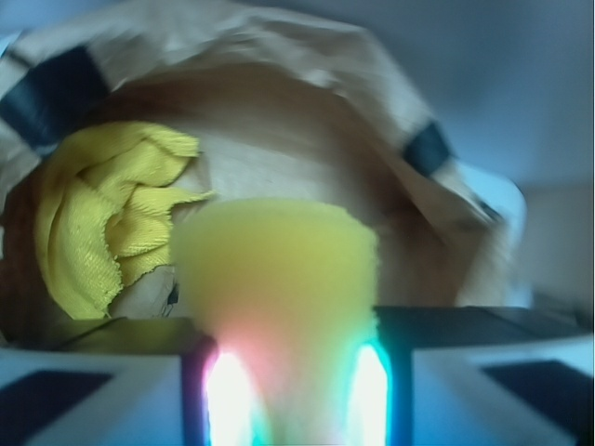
Of the point at (110, 264) and the point at (377, 237), the more distant from the viewpoint is the point at (377, 237).
The range from the camera to the point at (305, 24) is 0.11 m.
The camera is separated from the point at (330, 159) by 0.20 m.
The camera is separated from the point at (23, 270) by 0.16 m.
The range from the camera to the point at (115, 116) is 0.16 m.
The point at (305, 24) lies at a distance from the point at (377, 237) of about 0.14 m.
